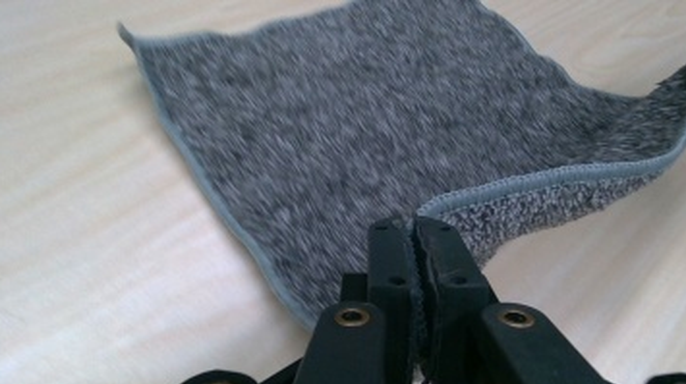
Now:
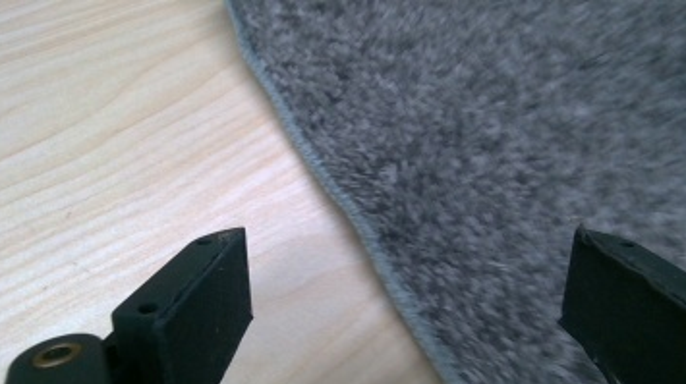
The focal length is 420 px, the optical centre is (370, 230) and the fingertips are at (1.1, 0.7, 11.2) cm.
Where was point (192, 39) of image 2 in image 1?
[116, 109]
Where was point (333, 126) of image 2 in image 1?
[239, 179]
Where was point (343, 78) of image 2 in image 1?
[248, 139]
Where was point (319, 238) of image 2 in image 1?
[233, 276]
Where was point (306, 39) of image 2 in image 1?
[217, 107]
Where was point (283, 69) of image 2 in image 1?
[196, 133]
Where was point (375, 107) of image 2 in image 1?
[275, 163]
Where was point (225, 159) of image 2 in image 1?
[149, 213]
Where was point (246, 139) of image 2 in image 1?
[167, 196]
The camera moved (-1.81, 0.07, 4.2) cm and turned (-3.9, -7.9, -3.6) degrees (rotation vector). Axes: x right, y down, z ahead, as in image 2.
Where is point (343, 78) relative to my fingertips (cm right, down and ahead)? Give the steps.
In image 1: (248, 139)
Lens distortion: small
Corrected for the turn = (248, 139) rotated by (3.9, 7.9, 3.6) degrees = (314, 106)
Parallax in x = 314 - 343 = -29 px
Pixels from centre = 314 - 370 = -56 px
Depth = (focal length * move right - pixels from centre * move ahead) / parallax = (420 * (-1.81) - (-56) * 4.2) / (-29) = (-760.2 - (-235.2)) / (-29) = -525 / (-29) = 18.1 cm
Right of the camera = (x - centre x) * depth / focal length = (343 - 370) * 18.1 / 420 = -1.2 cm
Down from the camera = (y - centre y) * depth / focal length = (78 - 230) * 18.1 / 420 = -6.6 cm
From the fingertips = (right, down, depth) - fingertips = (-1.2, -6.6, 18.1) - (1.1, 0.7, 11.2) = (-2.3, -7.3, 6.9) cm
Would closing now pinch that exact spot? no
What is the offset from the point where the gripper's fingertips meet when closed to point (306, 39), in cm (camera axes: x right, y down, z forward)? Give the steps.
In image 1: (217, 107)
Lens distortion: small
Corrected for the turn = (217, 107) rotated by (3.9, 7.9, 3.6) degrees = (286, 73)
Parallax in y = 73 - 39 = 34 px
Pixels from centre = 73 - 230 = -157 px
Depth = (focal length * move down - pixels from centre * move ahead) / parallax = (420 * 0.07 - (-157) * 4.2) / 34 = (29.4 - (-659.4)) / 34 = 688.8 / 34 = 20.3 cm
Right of the camera = (x - centre x) * depth / focal length = (306 - 370) * 20.3 / 420 = -3.1 cm
Down from the camera = (y - centre y) * depth / focal length = (39 - 230) * 20.3 / 420 = -9.2 cm
From the fingertips = (right, down, depth) - fingertips = (-3.1, -9.2, 20.3) - (1.1, 0.7, 11.2) = (-4.2, -9.9, 9.1) cm
Would closing now pinch that exact spot? no
